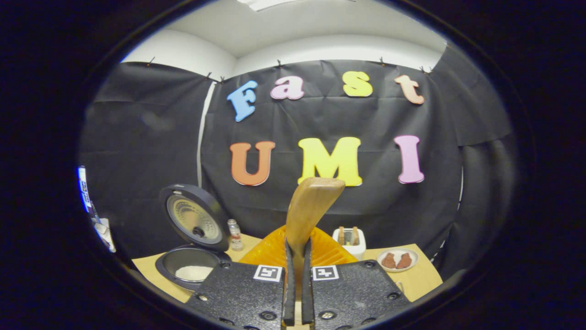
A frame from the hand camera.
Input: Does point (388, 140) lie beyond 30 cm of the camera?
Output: Yes.
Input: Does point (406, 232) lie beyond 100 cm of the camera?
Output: No.
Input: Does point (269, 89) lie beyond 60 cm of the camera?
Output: Yes.
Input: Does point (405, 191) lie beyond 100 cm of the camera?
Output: No.
